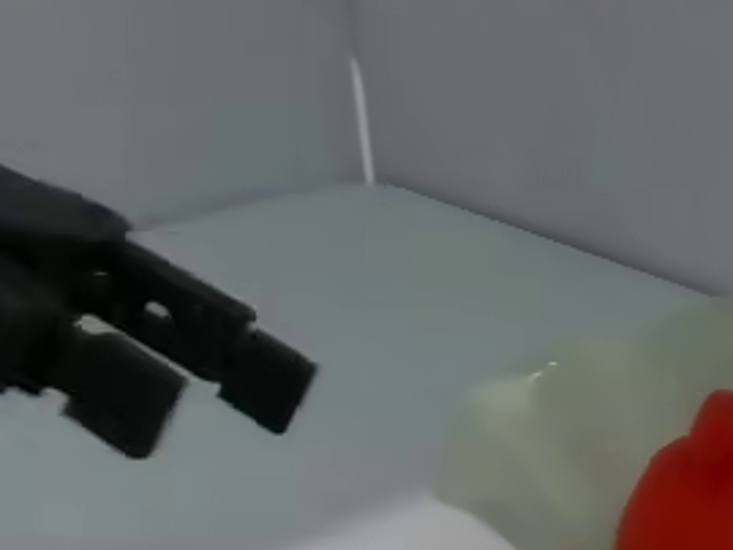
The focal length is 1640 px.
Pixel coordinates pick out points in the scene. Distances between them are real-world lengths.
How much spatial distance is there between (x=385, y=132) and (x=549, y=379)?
1.490ft

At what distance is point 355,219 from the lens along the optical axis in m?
0.939

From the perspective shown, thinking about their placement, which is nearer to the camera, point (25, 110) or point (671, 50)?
point (671, 50)

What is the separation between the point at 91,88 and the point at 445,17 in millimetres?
201

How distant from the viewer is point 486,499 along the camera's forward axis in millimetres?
496

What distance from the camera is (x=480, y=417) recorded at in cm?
53.9

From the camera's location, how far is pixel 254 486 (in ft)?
2.037

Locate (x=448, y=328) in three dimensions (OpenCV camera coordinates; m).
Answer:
(0.038, 0.025, 0.762)

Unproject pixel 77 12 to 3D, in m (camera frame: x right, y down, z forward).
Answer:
(-0.157, -0.143, 0.912)

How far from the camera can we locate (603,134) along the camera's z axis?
80.9 cm

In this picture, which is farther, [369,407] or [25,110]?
[25,110]

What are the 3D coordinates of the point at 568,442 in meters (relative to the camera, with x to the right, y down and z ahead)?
(0.068, 0.056, 0.552)

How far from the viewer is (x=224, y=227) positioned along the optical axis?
3.115 feet

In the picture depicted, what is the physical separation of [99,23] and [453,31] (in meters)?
0.195

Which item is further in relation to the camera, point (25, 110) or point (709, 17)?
point (25, 110)

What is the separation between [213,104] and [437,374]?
31.6cm

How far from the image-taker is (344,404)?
68.7 centimetres

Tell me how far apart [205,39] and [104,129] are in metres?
0.078

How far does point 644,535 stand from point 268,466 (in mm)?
207

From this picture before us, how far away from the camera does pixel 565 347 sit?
0.573m

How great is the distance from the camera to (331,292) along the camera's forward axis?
0.824m
